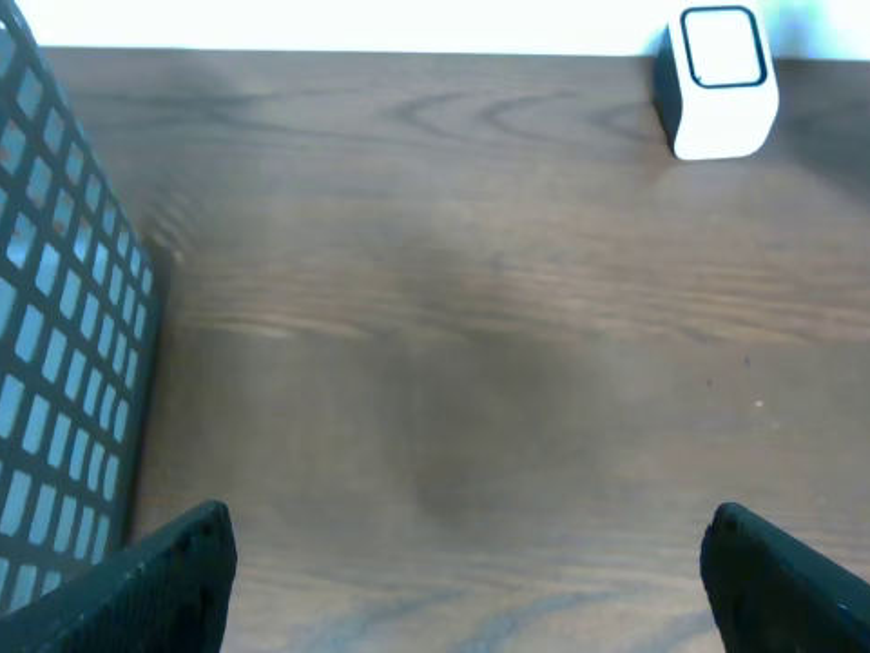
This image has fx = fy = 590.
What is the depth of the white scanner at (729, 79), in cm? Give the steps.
Real span ≈ 10.5 cm
Endpoints: (655, 79), (774, 79)
Span in the image = 774 − 655 = 119 px
Distance = focal length × real span ÷ span in the image = 590 × 10.5 ÷ 119 = 52.1 cm
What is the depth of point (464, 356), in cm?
45.6
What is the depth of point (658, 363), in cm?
45.4
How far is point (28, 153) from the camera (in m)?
0.286
